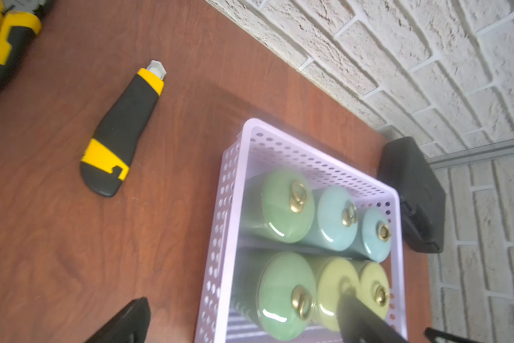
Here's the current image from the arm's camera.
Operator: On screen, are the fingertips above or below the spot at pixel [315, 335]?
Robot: Above.
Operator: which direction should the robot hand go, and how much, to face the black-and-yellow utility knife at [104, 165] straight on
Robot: 0.136 m to the left, then 0.016 m up.
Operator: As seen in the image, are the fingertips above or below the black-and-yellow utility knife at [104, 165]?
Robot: Below.
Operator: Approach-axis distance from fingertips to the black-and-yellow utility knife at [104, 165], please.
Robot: 0.122 m.
